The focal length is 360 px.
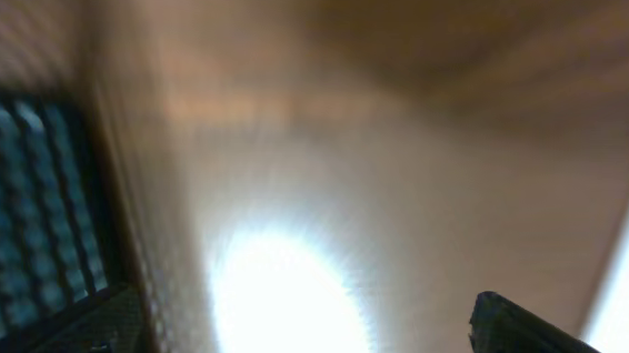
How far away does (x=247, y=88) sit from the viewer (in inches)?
7.12

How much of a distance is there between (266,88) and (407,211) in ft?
0.307

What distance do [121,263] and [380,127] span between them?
0.156 metres

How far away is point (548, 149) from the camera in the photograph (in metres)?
0.171

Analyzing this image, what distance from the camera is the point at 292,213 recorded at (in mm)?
188

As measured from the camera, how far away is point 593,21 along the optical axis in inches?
6.37

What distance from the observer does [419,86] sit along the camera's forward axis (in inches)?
6.80

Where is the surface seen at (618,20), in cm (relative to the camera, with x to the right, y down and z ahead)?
(13.1, -6.8, 16.1)

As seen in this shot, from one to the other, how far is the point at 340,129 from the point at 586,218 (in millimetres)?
124

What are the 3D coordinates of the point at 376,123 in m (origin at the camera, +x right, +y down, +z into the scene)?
(0.030, -0.026, 0.177)

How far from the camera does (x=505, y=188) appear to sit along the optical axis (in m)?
0.176

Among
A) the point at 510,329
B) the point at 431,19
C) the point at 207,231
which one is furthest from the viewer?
the point at 207,231

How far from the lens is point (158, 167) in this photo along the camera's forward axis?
0.628ft

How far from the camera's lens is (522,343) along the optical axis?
0.075 meters

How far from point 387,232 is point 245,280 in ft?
0.267

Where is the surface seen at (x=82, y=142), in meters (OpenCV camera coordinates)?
(-0.119, -0.017, 0.181)

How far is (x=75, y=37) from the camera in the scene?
0.186 metres

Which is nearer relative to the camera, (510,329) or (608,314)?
(510,329)

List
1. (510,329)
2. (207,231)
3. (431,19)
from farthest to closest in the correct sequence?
(207,231), (431,19), (510,329)

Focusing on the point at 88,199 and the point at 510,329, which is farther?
the point at 88,199

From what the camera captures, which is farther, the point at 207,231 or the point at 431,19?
the point at 207,231

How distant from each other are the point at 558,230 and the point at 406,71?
0.349 ft

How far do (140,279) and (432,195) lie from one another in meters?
0.167
